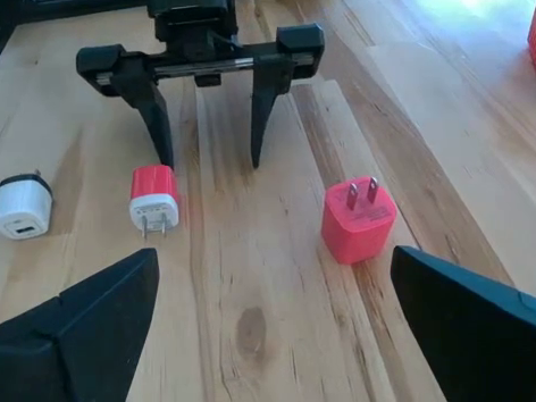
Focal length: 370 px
Say right or left: where is the white adapter seen at (x=22, y=214) relative to the gripper jaws in the photo?

Left.

Someone wants to drag the white adapter seen at (x=22, y=214) to the red adapter seen at (x=358, y=220). Do they drag it right or left in the picture?

Right.

